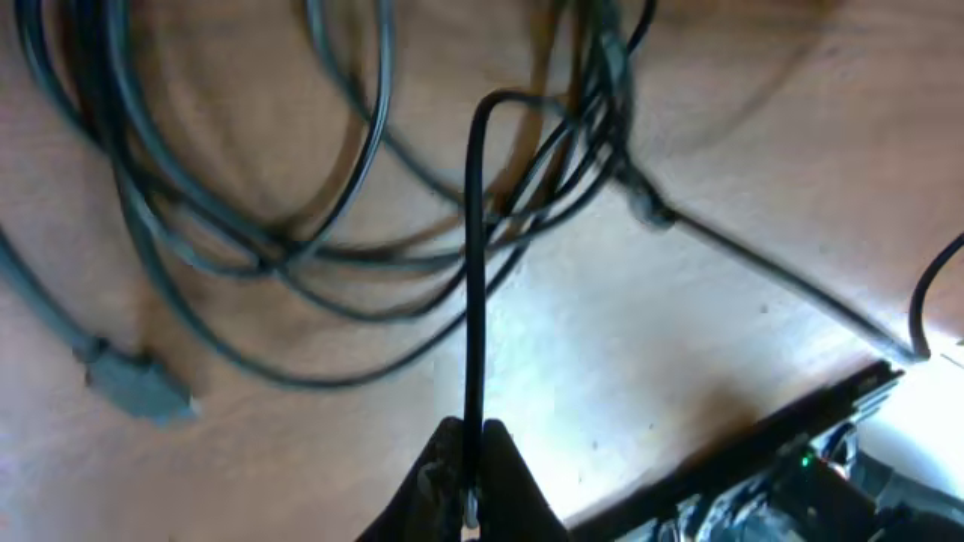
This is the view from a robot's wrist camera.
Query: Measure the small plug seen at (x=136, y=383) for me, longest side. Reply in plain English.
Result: Best guess, 3.4cm.
